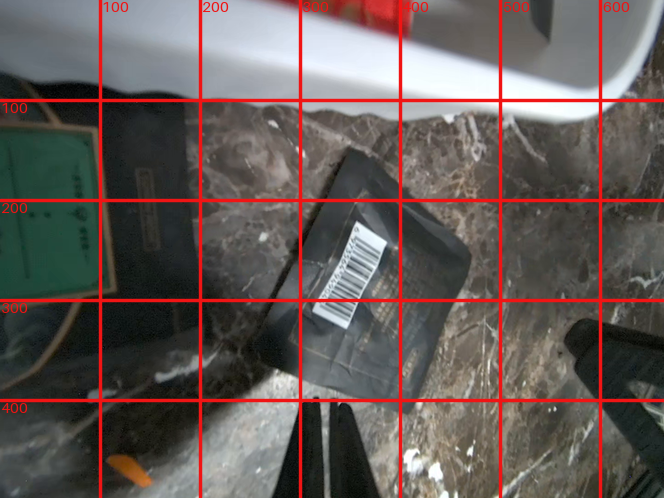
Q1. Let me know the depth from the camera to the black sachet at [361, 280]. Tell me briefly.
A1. It's about 12.1 centimetres away.

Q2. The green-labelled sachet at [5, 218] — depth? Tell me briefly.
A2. Roughly 6.6 centimetres.

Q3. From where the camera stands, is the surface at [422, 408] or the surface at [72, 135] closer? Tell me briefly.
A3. That's the surface at [72, 135].

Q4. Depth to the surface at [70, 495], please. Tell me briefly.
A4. It's 8.6 centimetres away.

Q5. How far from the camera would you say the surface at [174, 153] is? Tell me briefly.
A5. 8.4 centimetres.

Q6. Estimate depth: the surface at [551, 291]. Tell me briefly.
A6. About 20.2 centimetres.

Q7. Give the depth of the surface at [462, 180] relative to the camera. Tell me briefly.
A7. I'd say 14.7 centimetres.

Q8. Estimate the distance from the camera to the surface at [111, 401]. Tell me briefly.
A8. Maybe 8.7 centimetres.

